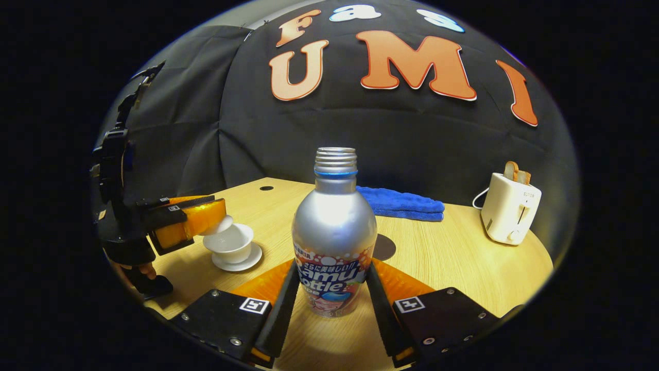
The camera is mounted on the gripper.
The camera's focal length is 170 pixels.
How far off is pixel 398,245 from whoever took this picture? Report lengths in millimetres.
300
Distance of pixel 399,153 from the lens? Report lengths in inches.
18.6
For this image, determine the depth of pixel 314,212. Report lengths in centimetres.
9.8
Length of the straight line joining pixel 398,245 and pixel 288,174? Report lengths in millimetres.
532
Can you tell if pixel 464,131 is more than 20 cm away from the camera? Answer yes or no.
Yes
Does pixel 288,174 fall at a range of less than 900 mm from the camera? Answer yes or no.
Yes
